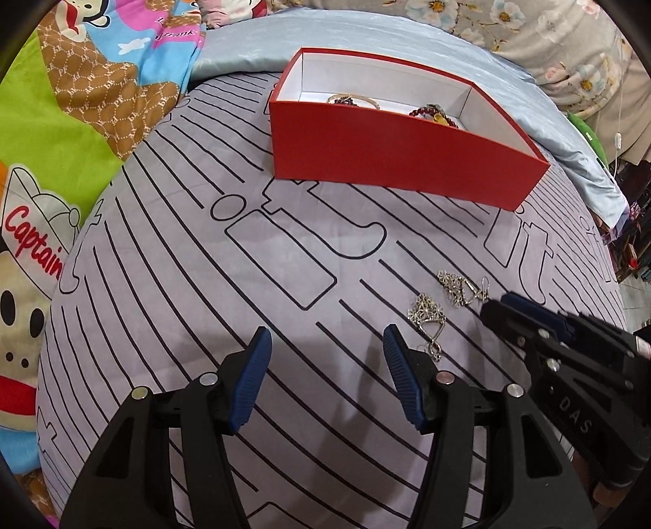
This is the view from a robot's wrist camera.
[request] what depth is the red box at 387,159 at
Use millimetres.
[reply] Somewhere near 160 millimetres.
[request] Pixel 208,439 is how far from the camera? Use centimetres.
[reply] Somewhere near 4.9 centimetres.
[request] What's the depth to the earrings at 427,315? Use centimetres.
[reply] Roughly 13.9 centimetres.
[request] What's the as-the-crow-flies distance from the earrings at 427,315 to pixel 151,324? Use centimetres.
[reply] 16.7 centimetres or so.
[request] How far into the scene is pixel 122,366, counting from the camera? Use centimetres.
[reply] Somewhere near 10.6 centimetres.
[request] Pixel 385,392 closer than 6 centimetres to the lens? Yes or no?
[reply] No
